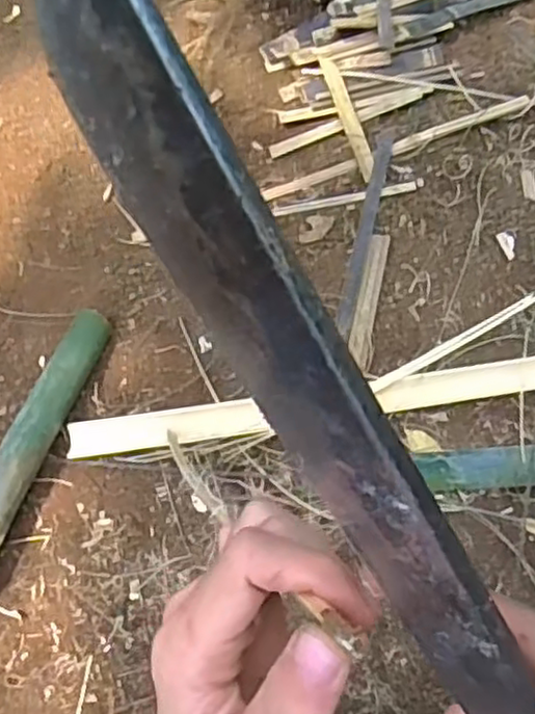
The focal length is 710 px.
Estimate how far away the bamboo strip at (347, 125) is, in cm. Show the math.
Opposite edges: (324, 58), (370, 177)
Physical span ≈ 19.9 cm
Apparent span = √((370 - 324)² + (177 - 58)²) = 128 px
Depth = focal length · physical span / apparent span = 710 · 19.9 / 128 = 110.4 cm
